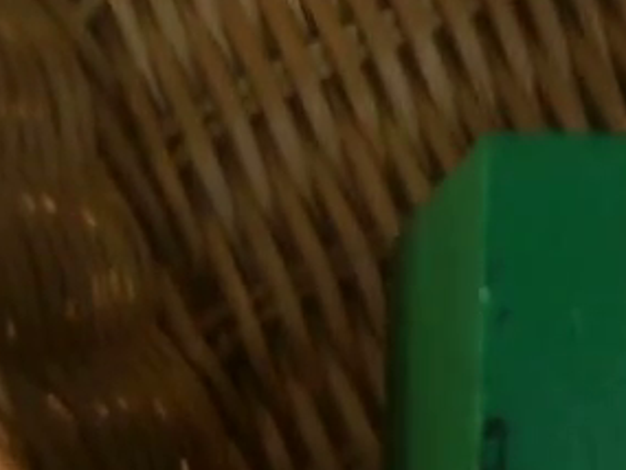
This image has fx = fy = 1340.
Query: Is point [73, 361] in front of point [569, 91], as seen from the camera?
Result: Yep.
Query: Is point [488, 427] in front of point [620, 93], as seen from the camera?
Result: Yep.
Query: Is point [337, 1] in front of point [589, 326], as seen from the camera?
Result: Nope.
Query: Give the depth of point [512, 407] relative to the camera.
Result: 0.092 m.
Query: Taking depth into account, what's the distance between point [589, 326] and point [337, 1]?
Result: 0.099 m.
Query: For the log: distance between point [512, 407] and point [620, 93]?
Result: 0.099 m.
